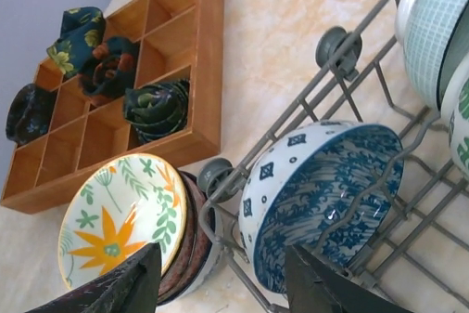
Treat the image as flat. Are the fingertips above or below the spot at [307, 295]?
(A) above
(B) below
(A) above
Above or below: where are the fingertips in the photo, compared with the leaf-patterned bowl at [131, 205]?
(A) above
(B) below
(B) below
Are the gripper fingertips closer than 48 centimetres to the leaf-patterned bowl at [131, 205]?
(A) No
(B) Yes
(B) Yes
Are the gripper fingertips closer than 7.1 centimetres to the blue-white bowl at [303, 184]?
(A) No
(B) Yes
(A) No
